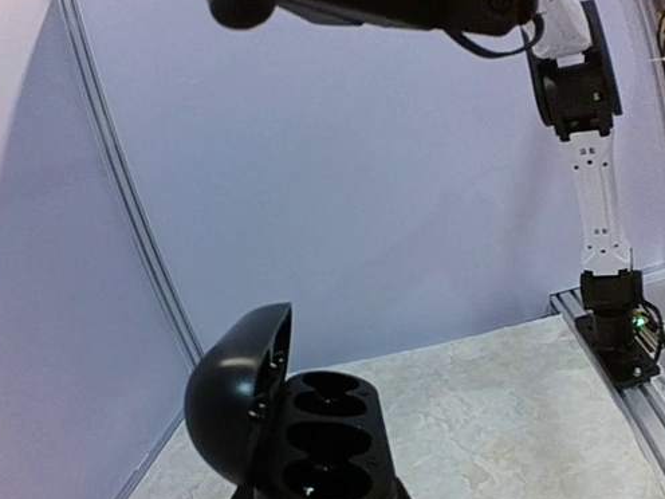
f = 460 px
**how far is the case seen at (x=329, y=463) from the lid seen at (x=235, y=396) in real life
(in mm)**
22 mm

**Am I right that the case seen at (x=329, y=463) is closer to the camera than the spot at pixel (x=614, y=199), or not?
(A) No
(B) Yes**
(B)

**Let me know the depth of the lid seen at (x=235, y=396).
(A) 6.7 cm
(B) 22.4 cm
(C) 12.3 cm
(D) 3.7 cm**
(A)

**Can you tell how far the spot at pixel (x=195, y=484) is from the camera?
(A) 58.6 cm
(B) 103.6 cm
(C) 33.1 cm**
(A)

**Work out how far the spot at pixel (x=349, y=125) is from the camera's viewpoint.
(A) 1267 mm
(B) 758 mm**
(B)

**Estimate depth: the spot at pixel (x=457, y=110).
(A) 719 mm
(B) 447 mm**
(A)

